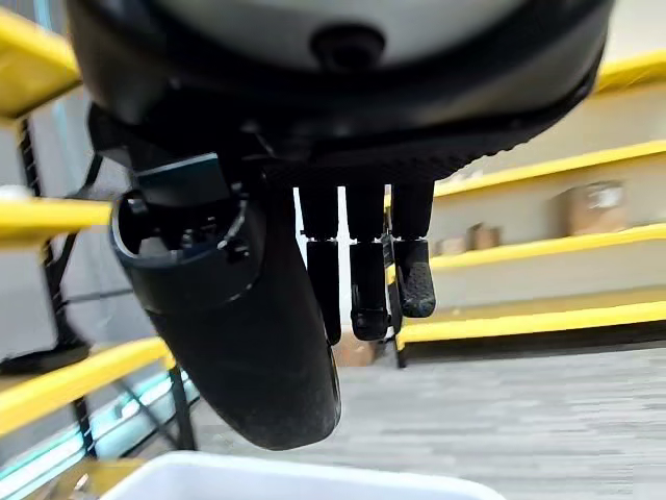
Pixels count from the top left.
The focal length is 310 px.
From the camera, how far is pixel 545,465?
0.850 metres
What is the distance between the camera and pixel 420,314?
0.135 metres
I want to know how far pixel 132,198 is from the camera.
0.062 metres
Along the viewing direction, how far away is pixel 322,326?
0.085 metres
